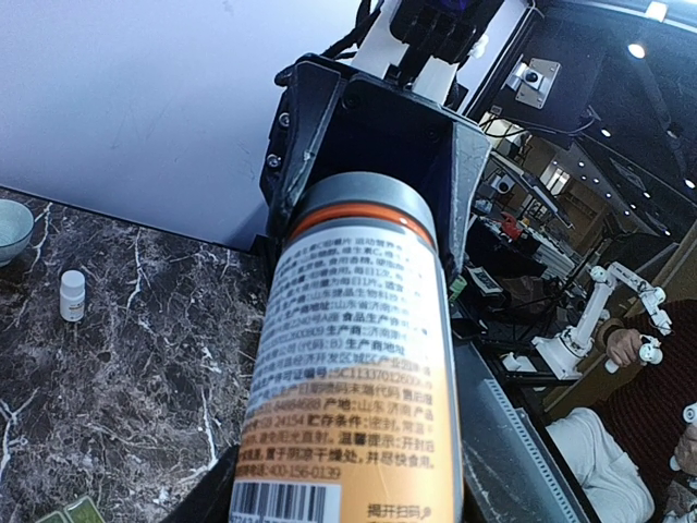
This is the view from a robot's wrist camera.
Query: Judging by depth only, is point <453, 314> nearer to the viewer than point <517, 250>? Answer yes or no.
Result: yes
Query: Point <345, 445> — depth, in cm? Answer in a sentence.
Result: The scene depth at point <345, 445> is 6.1 cm.
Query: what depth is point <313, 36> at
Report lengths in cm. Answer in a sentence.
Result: Point <313, 36> appears at a camera distance of 55.1 cm.
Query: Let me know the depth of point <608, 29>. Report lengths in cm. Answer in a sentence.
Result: The depth of point <608, 29> is 45.0 cm.
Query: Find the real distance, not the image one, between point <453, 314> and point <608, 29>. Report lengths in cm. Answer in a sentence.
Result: The distance separating point <453, 314> and point <608, 29> is roughly 71.8 cm.
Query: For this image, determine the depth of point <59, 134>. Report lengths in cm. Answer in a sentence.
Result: The estimated depth of point <59, 134> from the camera is 50.0 cm.
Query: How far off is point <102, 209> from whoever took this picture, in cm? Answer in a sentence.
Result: The distance between the lens and point <102, 209> is 61.1 cm.
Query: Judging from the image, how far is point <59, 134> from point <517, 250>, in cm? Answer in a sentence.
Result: Going straight from point <59, 134> to point <517, 250> covers 373.5 cm.
